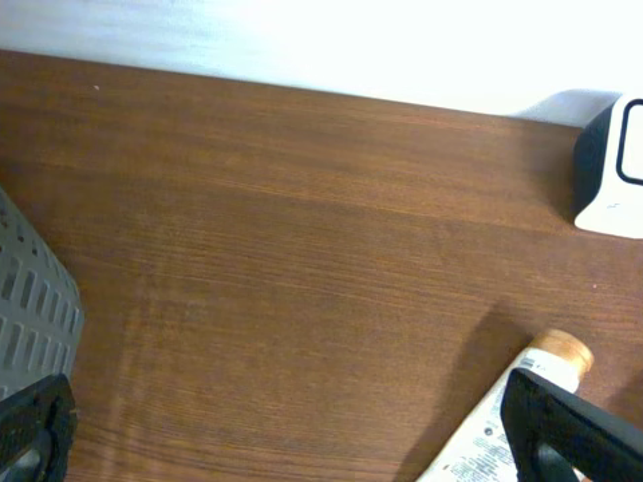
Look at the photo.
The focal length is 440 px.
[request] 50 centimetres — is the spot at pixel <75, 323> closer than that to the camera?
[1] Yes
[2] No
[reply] 1
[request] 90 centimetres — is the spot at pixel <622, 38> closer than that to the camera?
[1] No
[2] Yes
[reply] 2
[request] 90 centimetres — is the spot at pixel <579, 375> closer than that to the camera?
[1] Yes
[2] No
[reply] 1
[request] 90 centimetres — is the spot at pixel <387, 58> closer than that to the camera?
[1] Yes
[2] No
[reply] 1
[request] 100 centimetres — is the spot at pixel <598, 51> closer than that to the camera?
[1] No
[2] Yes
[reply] 2
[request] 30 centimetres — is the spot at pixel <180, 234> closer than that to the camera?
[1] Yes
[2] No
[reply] 2
